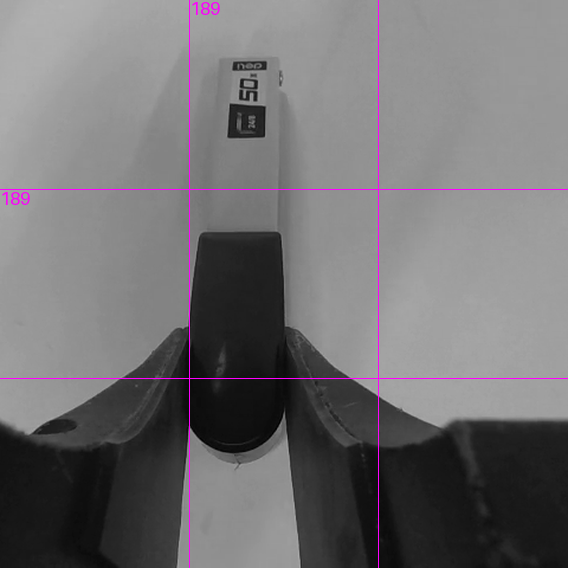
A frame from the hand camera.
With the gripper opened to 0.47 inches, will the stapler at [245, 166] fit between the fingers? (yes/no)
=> No
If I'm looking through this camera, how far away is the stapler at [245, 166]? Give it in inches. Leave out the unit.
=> 6.6
